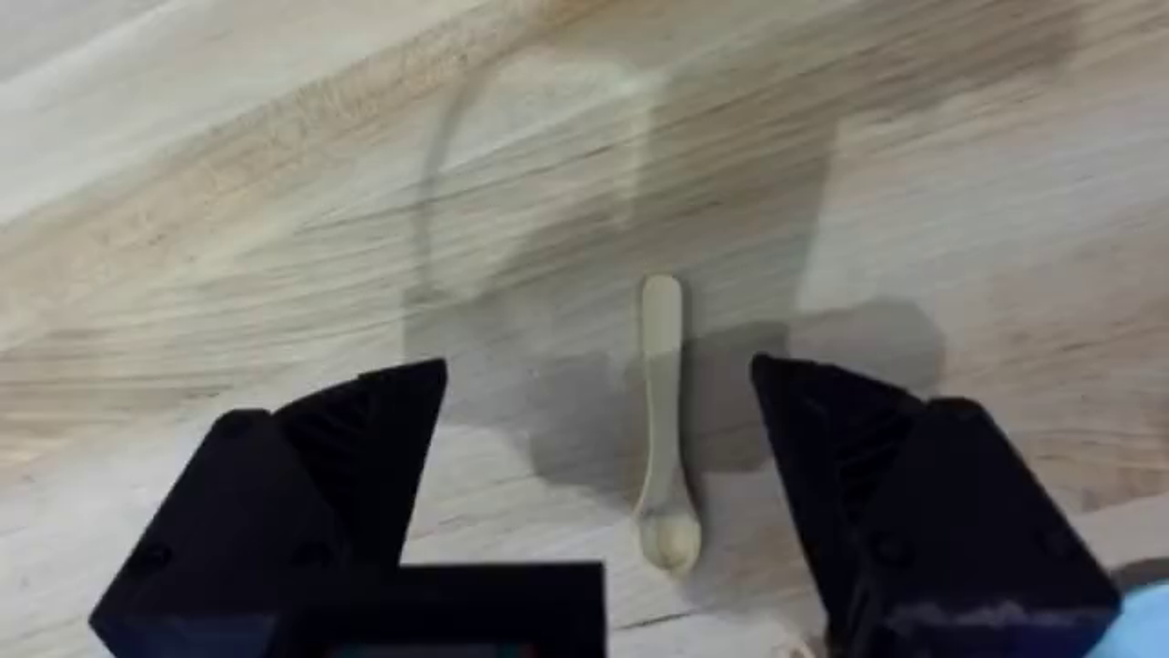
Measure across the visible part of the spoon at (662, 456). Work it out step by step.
True size: about 10.9 cm
Edges: (649, 277), (672, 574)
Size in pixels = sqrt((672 - 649)^2 + (574 - 277)^2) = 298 px
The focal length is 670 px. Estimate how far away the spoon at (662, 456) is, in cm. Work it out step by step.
Distance = focal length * true size / size in pixels = 670 * 10.9 / 298 = 24.5 cm
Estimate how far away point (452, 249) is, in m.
0.24
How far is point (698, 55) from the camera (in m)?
0.21
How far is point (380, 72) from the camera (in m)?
0.23
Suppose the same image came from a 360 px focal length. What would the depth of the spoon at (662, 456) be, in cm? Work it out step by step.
Distance = focal length * true size / size in pixels = 360 * 10.9 / 298 = 13.2 cm
